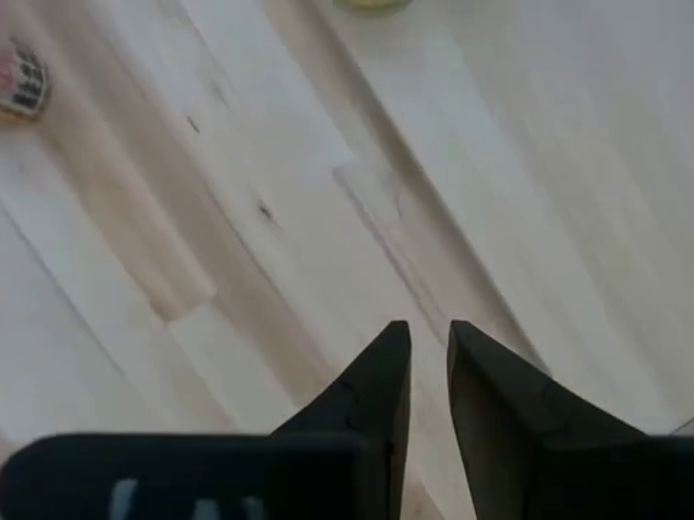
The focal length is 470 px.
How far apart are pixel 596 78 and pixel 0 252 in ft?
1.335

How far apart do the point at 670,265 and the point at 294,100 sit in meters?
0.269

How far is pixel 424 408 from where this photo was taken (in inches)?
13.17

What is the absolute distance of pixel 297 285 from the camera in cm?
33.3

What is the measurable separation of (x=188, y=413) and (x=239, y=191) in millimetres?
161

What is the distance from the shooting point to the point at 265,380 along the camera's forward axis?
0.337m

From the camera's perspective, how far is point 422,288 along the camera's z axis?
331 millimetres

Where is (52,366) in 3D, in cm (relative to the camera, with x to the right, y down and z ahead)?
(-20.4, 7.4, 34.1)

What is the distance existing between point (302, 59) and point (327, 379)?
0.223m

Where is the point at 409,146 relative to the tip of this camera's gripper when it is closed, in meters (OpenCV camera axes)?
(0.019, -0.088, 0.174)

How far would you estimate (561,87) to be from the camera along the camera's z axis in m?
0.276

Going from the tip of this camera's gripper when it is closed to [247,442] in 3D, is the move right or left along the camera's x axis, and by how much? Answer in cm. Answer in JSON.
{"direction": "left", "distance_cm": 2.7}

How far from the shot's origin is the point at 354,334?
0.334 metres

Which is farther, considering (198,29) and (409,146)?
(198,29)

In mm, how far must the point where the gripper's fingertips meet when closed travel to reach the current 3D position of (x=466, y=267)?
232

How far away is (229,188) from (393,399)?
0.286 m

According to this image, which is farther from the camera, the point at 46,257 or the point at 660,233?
the point at 46,257

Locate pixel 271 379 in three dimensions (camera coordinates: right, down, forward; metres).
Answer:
(-0.053, 0.085, 0.337)

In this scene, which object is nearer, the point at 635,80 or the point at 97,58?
the point at 635,80

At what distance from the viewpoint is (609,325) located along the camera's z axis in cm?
28.2

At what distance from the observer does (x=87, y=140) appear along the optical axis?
0.332m

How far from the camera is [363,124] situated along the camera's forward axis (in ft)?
1.072

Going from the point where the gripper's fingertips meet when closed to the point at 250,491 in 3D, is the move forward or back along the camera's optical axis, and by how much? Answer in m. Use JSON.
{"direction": "back", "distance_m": 0.073}

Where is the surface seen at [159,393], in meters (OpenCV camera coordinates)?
(-0.131, 0.095, 0.340)

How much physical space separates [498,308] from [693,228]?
0.436 feet
